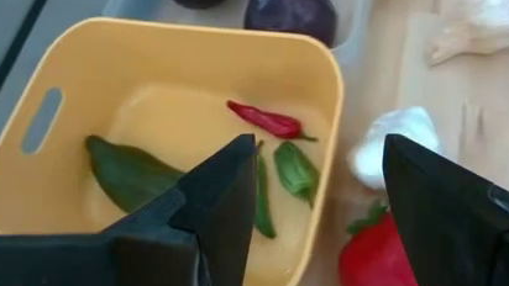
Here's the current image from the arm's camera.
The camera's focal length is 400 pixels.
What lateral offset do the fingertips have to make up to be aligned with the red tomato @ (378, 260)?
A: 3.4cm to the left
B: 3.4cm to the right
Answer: B
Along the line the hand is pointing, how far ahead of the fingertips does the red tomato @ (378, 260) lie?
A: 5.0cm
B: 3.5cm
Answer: A
